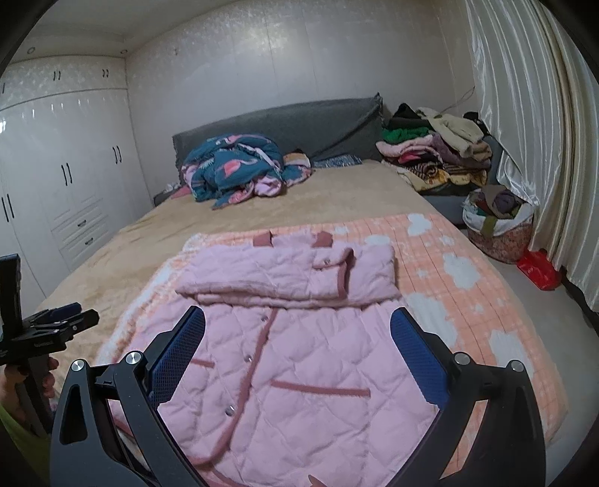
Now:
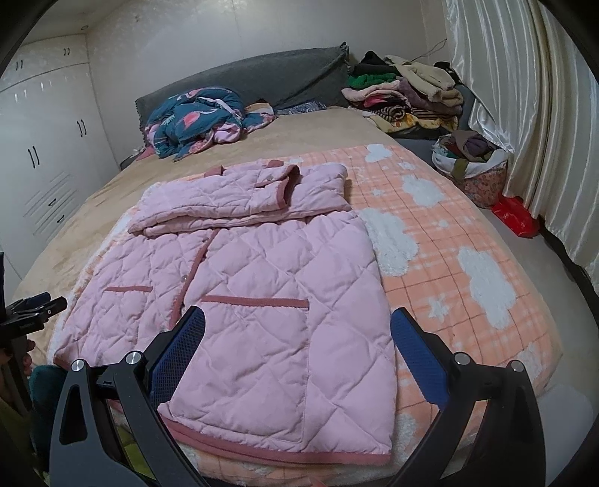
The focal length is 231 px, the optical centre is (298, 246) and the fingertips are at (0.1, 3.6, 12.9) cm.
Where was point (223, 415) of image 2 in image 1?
[296, 482]
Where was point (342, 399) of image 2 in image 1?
[395, 466]
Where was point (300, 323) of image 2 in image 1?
[363, 410]
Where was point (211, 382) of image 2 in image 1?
[286, 457]
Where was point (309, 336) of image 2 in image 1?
[370, 420]
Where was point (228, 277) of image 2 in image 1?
[295, 364]
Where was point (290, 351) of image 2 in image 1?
[355, 432]
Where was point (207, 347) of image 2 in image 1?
[280, 428]
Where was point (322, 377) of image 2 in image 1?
[380, 451]
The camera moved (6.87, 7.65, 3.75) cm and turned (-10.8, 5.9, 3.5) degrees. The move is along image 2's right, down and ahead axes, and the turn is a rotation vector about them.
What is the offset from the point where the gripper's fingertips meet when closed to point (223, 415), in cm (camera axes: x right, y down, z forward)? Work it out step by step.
Match in image 1: (296, 482)
Lens distortion: too large to triangulate
Depth by eye ≈ 17.1 cm
Right of the camera ≈ -7.3 cm
Down from the camera ≈ 16.5 cm
From the fingertips = (right, down, depth) − fingertips = (-7.3, 16.5, 17.1) − (0.1, 3.6, 12.9) = (-7.4, 12.9, 4.2) cm
Between the fingers? no
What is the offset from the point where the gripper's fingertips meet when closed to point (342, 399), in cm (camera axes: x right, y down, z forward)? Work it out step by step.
Match in image 1: (395, 466)
Lens distortion: too large to triangulate
Depth by eye ≈ 17.5 cm
Right of the camera ≈ 4.1 cm
Down from the camera ≈ 14.0 cm
From the fingertips = (right, down, depth) − fingertips = (4.1, 14.0, 17.5) − (0.1, 3.6, 12.9) = (4.0, 10.4, 4.6) cm
Between the fingers? no
